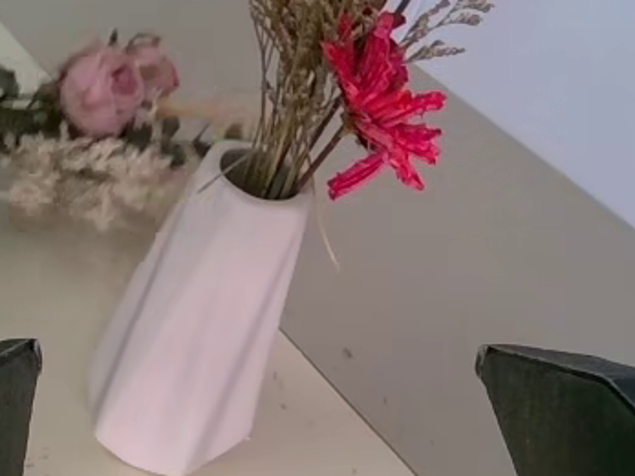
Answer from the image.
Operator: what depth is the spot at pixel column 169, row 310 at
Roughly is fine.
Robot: around 10 inches
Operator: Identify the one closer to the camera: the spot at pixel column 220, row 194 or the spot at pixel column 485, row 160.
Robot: the spot at pixel column 220, row 194
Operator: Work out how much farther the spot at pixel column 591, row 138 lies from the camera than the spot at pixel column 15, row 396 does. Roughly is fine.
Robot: around 24 inches
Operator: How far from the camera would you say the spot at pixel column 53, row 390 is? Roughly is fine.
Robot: around 13 inches
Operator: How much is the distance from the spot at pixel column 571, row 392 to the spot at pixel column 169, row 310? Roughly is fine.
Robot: around 8 inches
